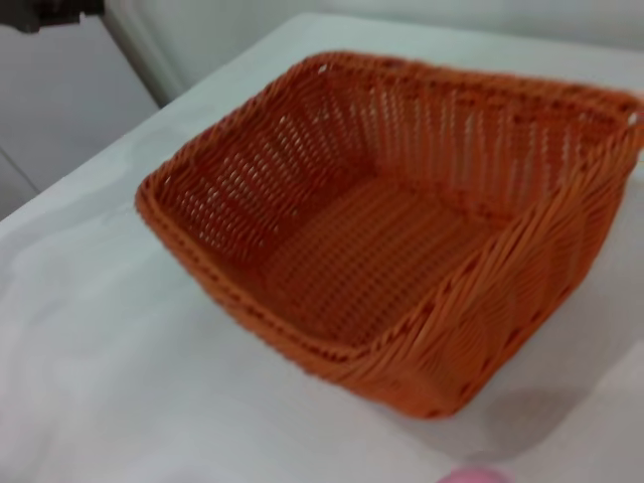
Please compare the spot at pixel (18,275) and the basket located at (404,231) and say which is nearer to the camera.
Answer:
The basket located at (404,231).
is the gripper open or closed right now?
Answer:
Can't tell, the jaws aren't clearly visible in this frame.
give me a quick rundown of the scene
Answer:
An empty reddish-orange woven basket sits on a white surface. Part of something pink pokes in at the bottom edge, and something black shows in the top left corner. The image is a bit blurry.
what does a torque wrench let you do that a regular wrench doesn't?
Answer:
It lets you tighten a fastener to a specific torque.
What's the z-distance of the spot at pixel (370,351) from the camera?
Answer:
23.9 centimeters.
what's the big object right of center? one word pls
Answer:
Basket
